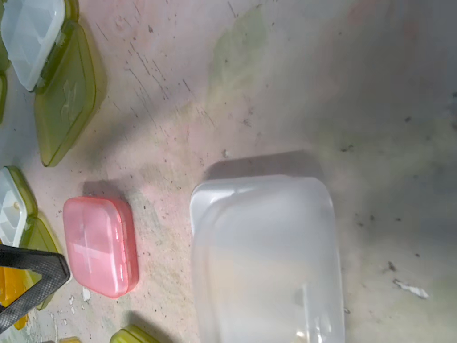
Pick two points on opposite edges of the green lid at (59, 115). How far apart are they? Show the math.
Actual size: about 10.0 cm
Edge pixels: (42, 163), (87, 43)
Size in the image = sqrt((87 - 42)^2 + (163 - 43)^2) = 128 px
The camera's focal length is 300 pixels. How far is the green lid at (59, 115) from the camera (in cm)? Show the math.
Distance from the camera = focal length * actual size / size in the image = 300 * 10.0 / 128 = 23.4 cm
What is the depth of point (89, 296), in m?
0.29
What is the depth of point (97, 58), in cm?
22.2
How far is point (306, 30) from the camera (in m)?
0.13
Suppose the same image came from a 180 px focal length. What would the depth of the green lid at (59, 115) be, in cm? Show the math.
Distance from the camera = focal length * actual size / size in the image = 180 * 10.0 / 128 = 14.1 cm
